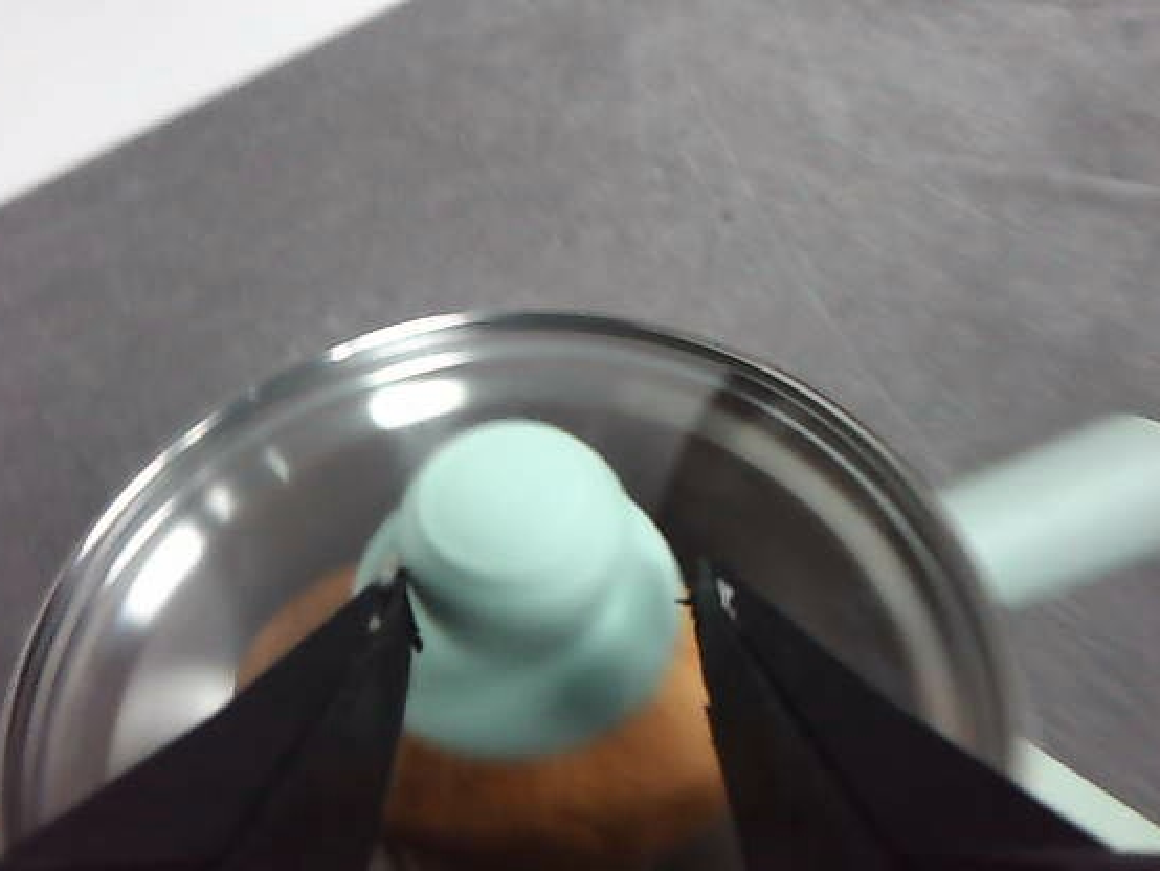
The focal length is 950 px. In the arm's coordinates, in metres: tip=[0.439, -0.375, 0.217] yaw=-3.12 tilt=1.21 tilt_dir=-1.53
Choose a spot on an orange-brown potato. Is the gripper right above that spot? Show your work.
Orange-brown potato: pixel (562, 788)
Where the gripper would land: (563, 598)
Error right in the picture ≈ -0.002 m
Error up in the picture ≈ -0.009 m
Picture right, in the arm's axes = (cos(yaw), sin(yaw)) = (cos(-3.12), sin(-3.12)) = (-1.000, -0.022)
Picture up, in the arm's axes = (-sin(yaw), cos(yaw)) = (0.022, -1.000)
Move = error right * picture right + error up * picture up = -0.002 * (-1.000, -0.022) + (-0.009) * (0.022, -1.000) = (0.002, 0.009) m
Goal = tip + move = (0.439, -0.375) + (0.002, 0.009) = (0.441, -0.366) m
Length of the move = sqrt(0.002^2 + 0.009^2) = 0.009 m
Lined up (within 0.02 m)? 0.009 < 0.02, so yes
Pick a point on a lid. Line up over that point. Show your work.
Lid: pixel (292, 474)
Where the gripper would land: (563, 598)
Error right in the picture ≈ -0.059 m
Error up in the picture ≈ 0.062 m
Picture right, in the arm's axes = (cos(yaw), sin(yaw)) = (cos(-3.12), sin(-3.12)) = (-1.000, -0.022)
Picture up, in the arm's axes = (-sin(yaw), cos(yaw)) = (0.022, -1.000)
Move = error right * picture right + error up * picture up = -0.059 * (-1.000, -0.022) + 0.062 * (0.022, -1.000) = (0.060, -0.061) m
Goal = tip + move = (0.439, -0.375) + (0.060, -0.061) = (0.499, -0.436) m
Length of the move = sqrt(0.060^2 + (-0.061)^2) = 0.086 m
Lined up to begin with (within 0.02 m)? 0.086 >= 0.02, so no
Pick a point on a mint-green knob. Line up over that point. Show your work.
Mint-green knob: pixel (530, 560)
Where the gripper would land: (563, 598)
Error right in the picture ≈ -0.004 m
Error up in the picture ≈ 0.003 m
Picture right, in the arm's axes = (cos(yaw), sin(yaw)) = (cos(-3.12), sin(-3.12)) = (-1.000, -0.022)
Picture up, in the arm's axes = (-sin(yaw), cos(yaw)) = (0.022, -1.000)
Move = error right * picture right + error up * picture up = -0.004 * (-1.000, -0.022) + 0.003 * (0.022, -1.000) = (0.004, -0.003) m
Goal = tip + move = (0.439, -0.375) + (0.004, -0.003) = (0.443, -0.378) m
Length of the move = sqrt(0.004^2 + (-0.003)^2) = 0.005 m
Lined up to begin with (within 0.02 m)? 0.005 < 0.02, so yes
